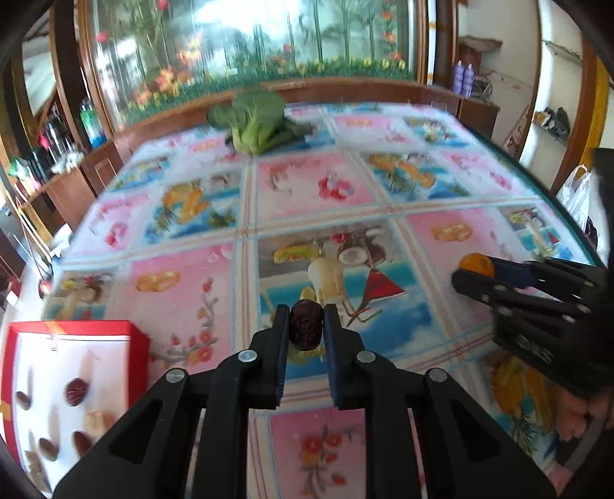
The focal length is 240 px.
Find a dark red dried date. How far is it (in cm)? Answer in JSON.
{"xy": [305, 324], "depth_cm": 10.7}
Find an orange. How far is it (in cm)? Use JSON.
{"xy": [477, 265], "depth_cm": 13.6}
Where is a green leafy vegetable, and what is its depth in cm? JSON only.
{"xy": [255, 123], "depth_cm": 29.1}
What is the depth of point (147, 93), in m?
0.787
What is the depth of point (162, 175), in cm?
32.5
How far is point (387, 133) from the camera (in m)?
0.360
